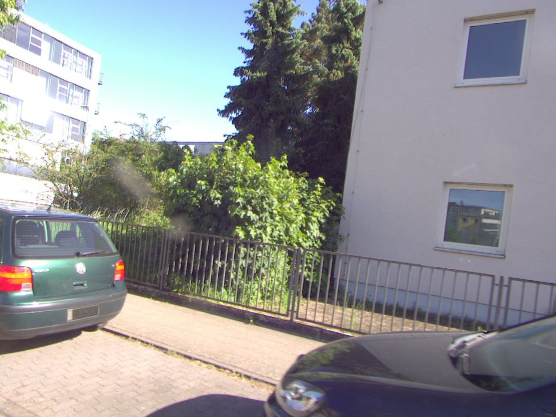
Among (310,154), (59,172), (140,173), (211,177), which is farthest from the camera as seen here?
(140,173)

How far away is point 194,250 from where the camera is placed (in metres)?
7.24

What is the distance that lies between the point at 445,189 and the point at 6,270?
930 cm

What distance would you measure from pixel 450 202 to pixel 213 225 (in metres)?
5.91

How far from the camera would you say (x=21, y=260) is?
356 centimetres

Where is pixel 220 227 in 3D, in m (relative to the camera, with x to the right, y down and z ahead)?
(-1.00, 0.31, 7.26)

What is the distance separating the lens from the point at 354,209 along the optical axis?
36.3 ft

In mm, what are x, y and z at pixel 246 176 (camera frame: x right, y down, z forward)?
(-636, -603, 8274)

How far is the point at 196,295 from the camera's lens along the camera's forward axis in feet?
22.8

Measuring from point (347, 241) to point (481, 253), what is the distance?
9.64ft

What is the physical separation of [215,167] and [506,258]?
21.3 ft

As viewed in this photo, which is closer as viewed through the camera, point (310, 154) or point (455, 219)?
point (455, 219)

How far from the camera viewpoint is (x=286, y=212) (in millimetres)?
7904

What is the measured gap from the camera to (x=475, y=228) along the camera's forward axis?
1236cm

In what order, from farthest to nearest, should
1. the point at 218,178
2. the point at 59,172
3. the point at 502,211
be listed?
the point at 59,172 > the point at 502,211 > the point at 218,178

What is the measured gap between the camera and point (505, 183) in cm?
981

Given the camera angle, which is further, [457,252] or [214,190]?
[457,252]

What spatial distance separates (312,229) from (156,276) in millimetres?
3650

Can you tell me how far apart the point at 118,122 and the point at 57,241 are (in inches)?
636

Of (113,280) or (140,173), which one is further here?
(140,173)

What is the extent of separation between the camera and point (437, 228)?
10.3 meters

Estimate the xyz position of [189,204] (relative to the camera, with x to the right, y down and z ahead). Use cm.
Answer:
(-158, -7, 740)

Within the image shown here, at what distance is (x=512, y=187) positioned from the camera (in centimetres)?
981
